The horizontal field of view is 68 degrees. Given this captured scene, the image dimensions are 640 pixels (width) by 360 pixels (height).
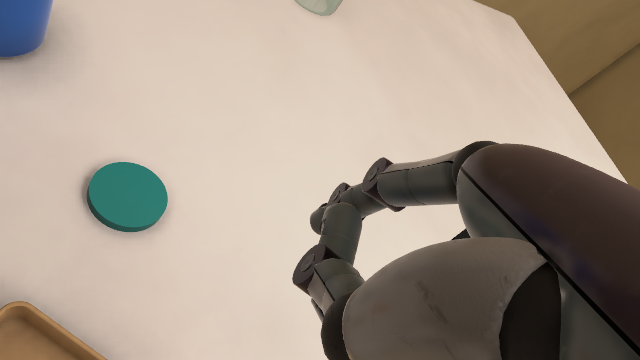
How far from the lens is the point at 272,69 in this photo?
54.2 centimetres

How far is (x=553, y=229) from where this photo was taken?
82 mm

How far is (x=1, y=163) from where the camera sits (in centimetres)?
32.2

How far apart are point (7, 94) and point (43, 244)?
12.4cm

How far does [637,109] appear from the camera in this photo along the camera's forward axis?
219.2 cm

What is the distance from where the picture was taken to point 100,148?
1.209 ft

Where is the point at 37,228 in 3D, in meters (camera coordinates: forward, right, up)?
(0.312, -0.185, -0.032)

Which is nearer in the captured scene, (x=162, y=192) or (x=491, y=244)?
(x=491, y=244)

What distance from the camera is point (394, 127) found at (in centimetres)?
61.9

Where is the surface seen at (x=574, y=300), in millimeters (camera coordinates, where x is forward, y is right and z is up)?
(70, 37, -18)

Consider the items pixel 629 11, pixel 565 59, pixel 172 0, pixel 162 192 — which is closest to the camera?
pixel 162 192

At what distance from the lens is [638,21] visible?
79.11 inches

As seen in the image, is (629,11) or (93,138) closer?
(93,138)

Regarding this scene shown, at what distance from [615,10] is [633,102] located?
539 mm

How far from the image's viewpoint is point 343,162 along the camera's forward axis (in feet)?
1.714

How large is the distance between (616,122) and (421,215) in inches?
85.30

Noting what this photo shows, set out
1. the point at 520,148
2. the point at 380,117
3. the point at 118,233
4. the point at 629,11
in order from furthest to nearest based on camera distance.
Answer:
1. the point at 629,11
2. the point at 380,117
3. the point at 118,233
4. the point at 520,148

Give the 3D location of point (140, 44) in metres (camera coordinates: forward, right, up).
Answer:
(0.451, -0.170, 0.128)

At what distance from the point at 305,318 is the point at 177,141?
0.186 meters

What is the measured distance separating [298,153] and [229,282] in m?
0.169

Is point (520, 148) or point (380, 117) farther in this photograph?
point (380, 117)

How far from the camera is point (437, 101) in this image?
2.381 ft

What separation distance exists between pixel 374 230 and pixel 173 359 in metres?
0.243
